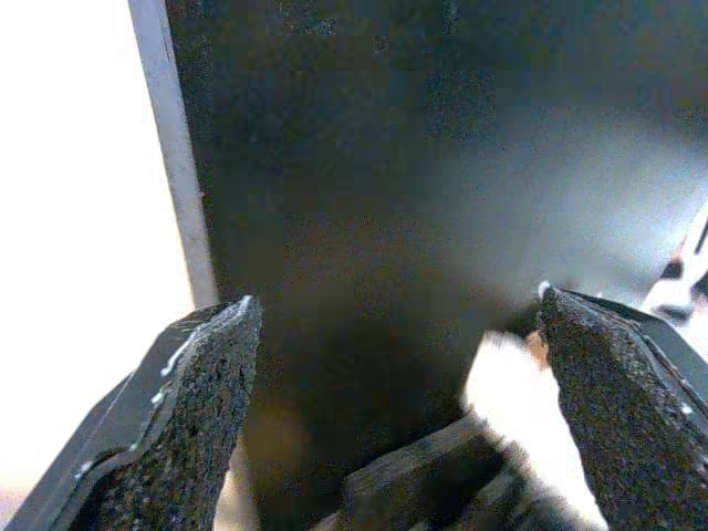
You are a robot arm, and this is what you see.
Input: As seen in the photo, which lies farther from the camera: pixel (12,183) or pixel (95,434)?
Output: pixel (12,183)
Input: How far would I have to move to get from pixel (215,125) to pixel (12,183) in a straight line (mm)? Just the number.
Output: 112
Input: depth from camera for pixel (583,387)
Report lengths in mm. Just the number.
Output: 87
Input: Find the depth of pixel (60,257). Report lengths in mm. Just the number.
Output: 229
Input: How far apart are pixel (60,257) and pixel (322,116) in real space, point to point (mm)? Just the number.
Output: 158
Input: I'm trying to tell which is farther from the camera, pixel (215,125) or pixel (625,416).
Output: pixel (215,125)
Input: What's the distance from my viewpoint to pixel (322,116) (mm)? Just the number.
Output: 180
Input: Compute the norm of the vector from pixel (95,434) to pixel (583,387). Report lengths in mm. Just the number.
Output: 84
